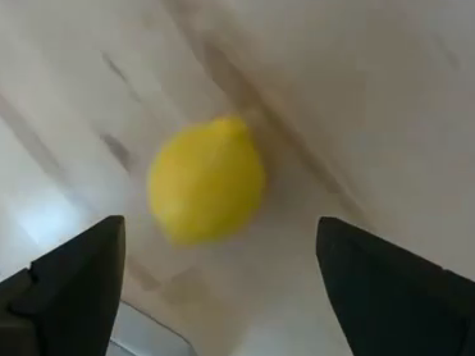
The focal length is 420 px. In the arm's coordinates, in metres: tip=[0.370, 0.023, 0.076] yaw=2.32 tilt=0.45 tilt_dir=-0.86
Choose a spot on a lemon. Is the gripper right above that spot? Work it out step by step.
Lemon: at (208, 178)
Going straight down, the gripper lands at: (286, 156)
Offset right in the image: about -0.023 m
Offset up in the image: about -0.002 m
Image right, in the arm's axes = (cos(yaw), sin(yaw)) = (cos(2.32), sin(2.32)) = (-0.681, 0.732)
Image up, in the arm's axes = (-sin(yaw), cos(yaw)) = (-0.732, -0.681)
Move = offset right * image right + offset up * image up = -0.023 * (-0.681, 0.732) + (-0.002) * (-0.732, -0.681) = (0.017, -0.015) m
New position = tip + move = (0.370, 0.023) + (0.017, -0.015) = (0.387, 0.008) m
Length of the move = sqrt(0.017^2 + (-0.015)^2) = 0.023 m
Lined up (within 0.02 m)? 0.023 >= 0.02, so no
